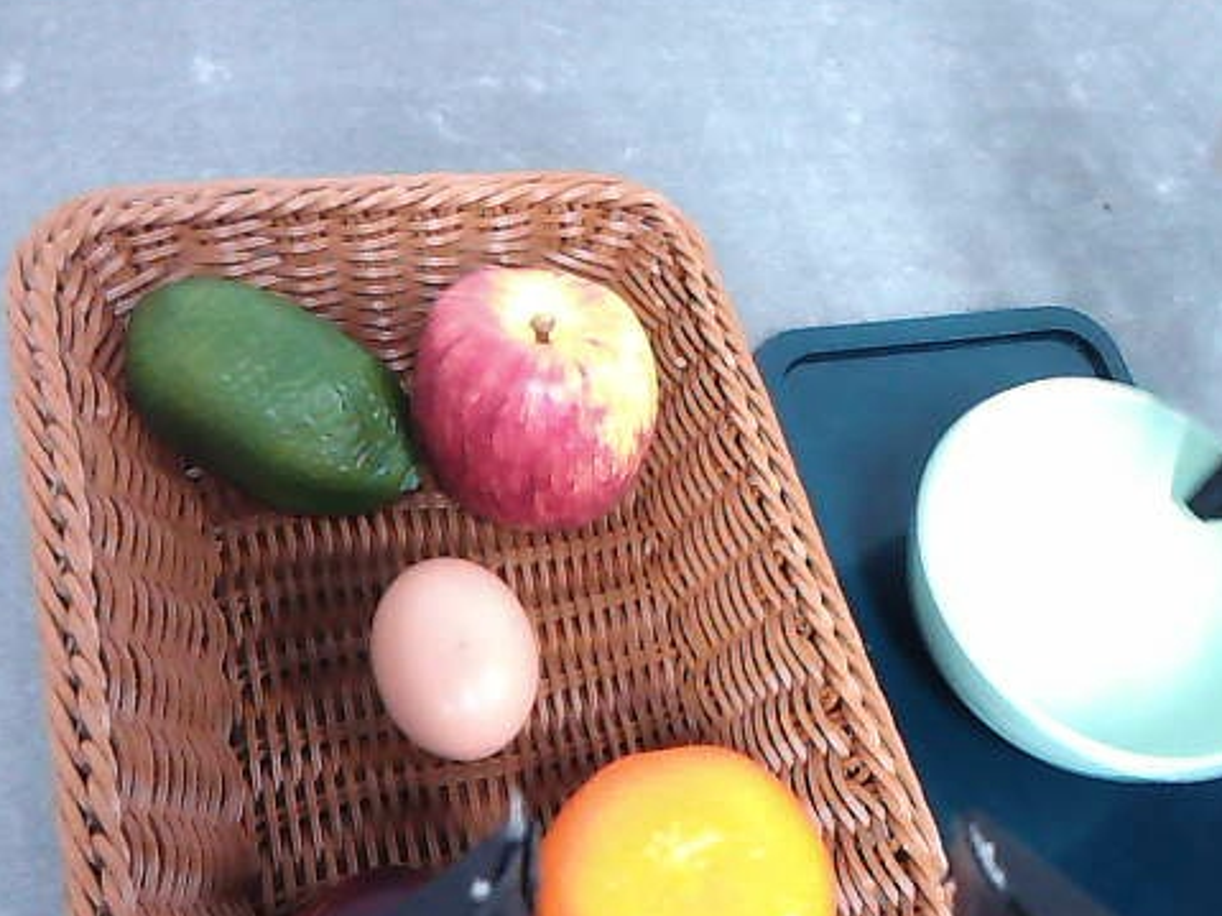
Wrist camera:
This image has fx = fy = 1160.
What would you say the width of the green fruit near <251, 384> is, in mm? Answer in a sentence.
The green fruit near <251, 384> is roughly 52 mm across.
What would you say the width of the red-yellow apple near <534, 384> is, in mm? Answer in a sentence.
The red-yellow apple near <534, 384> is roughly 68 mm across.
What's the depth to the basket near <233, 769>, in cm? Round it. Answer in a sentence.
The basket near <233, 769> lies at roughly 31 cm from the camera.
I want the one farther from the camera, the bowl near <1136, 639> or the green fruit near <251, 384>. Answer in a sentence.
Ranking the bowl near <1136, 639> and the green fruit near <251, 384> by depth, the farther comes out as the bowl.
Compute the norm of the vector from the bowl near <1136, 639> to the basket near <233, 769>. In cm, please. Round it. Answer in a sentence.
The basket near <233, 769> lies at a distance from the bowl near <1136, 639> of about 29 cm.
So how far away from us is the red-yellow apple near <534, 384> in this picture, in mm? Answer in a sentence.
From the lens, the red-yellow apple near <534, 384> is about 314 mm away.
